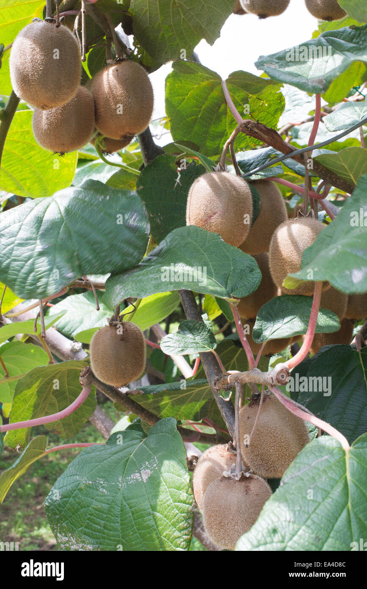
The pink stem located at <309, 330> is roughly 0.5 centimeters across.
The kiwi fruit located at <45, 65> is roughly 5.6 centimeters across.
The real-world length of the pink stem located at <309, 330> comes to approximately 6.0 centimeters.
Physically, the cluster of kiwi fruit located at <257, 465> is about 10.8 centimeters in length.
